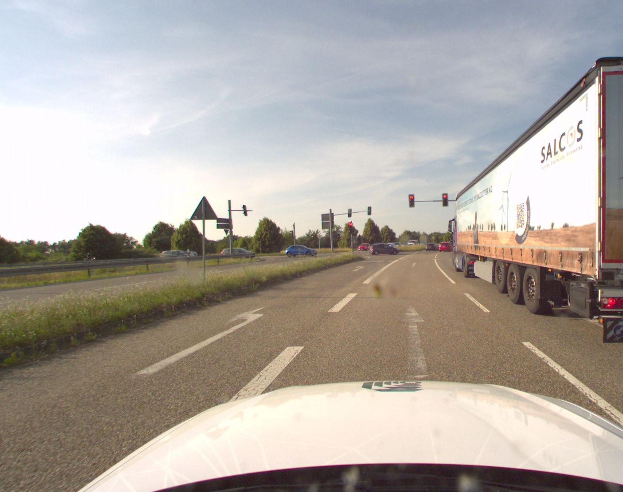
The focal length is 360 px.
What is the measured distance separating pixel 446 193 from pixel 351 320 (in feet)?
110

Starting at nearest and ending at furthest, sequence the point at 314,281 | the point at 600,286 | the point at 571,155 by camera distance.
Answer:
the point at 600,286 < the point at 571,155 < the point at 314,281

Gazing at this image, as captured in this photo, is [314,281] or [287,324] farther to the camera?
[314,281]

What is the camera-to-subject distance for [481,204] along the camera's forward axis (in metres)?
11.3

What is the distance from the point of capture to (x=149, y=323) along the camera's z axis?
26.4ft

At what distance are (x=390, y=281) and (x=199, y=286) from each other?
7.26 m

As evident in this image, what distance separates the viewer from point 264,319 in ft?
25.6

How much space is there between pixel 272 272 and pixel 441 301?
8158mm

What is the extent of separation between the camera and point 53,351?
20.3 feet

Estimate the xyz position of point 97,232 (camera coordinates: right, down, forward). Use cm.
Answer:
(-3802, -252, 7615)

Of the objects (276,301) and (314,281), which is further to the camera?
(314,281)

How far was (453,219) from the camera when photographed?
19606 mm

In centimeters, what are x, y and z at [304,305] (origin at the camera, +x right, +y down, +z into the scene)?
(-12, 150, 948)

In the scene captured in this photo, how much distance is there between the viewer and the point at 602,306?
4754 millimetres

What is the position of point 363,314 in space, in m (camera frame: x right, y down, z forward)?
(1.15, 1.46, 7.68)

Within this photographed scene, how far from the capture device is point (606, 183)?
411 centimetres

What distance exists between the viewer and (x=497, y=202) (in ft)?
30.8

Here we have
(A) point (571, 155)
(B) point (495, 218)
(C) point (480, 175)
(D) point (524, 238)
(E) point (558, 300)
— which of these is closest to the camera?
(A) point (571, 155)

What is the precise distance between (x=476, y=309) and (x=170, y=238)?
74.6 metres

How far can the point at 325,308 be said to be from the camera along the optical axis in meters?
8.75

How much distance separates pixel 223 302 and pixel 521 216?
7962 millimetres

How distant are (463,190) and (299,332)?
38.6 ft

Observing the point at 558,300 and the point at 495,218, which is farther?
the point at 495,218
